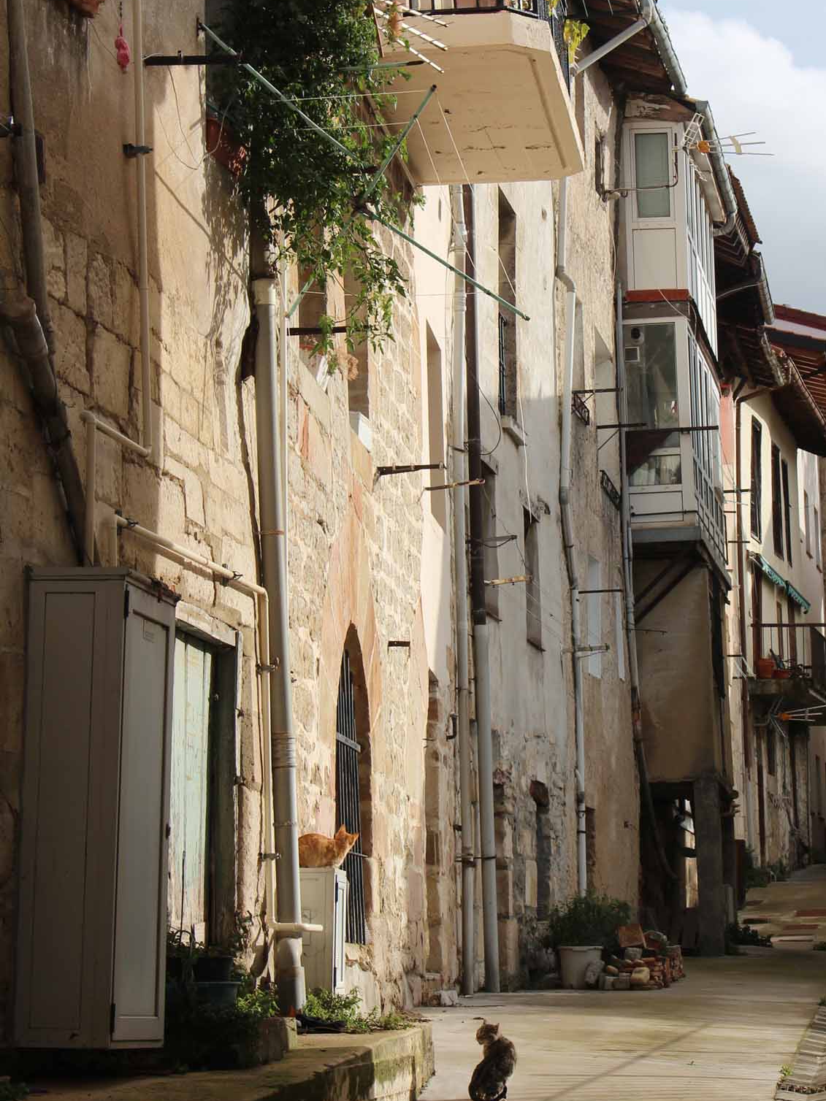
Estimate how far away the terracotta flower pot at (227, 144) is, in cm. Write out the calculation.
Edges: (205, 121), (244, 170)
True span ~ 28.0 cm
Span in the image = sqrt((244 - 205)**2 + (170 - 121)**2) = 63 px
Focal length ~ 2040 px
Distance = focal length * true span / span in the image = 2040 * 28.0 / 63 = 906.7 cm
